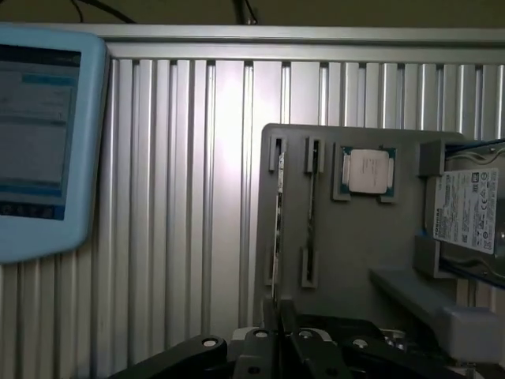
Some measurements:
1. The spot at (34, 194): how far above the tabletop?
3.5 cm.
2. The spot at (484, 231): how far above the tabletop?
9.8 cm.
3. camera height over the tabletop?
32.7 cm.
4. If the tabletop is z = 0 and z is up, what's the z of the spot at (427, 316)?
11.8 cm.
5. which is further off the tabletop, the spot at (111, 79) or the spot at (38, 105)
The spot at (38, 105).
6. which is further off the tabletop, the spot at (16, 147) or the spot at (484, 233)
The spot at (484, 233).
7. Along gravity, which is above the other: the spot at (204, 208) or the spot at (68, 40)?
The spot at (68, 40).
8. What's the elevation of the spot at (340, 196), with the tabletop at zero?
1.8 cm.
